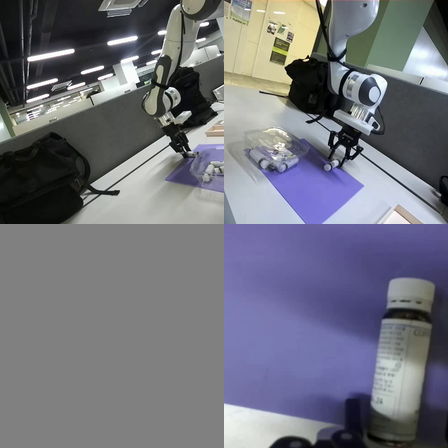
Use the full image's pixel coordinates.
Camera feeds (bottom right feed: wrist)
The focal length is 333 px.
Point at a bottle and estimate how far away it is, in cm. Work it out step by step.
Pixel: (400, 368)
Endpoints: (390, 445), (413, 278)
Size in the image = √((413 − 390)² + (445 − 278)²) = 169 px
Actual size ≈ 8.1 cm
Distance from the camera = focal length × actual size ÷ size in the image = 333 × 8.1 ÷ 169 = 16.0 cm
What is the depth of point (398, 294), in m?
0.160
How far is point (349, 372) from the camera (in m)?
0.178
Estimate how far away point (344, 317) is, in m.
0.175
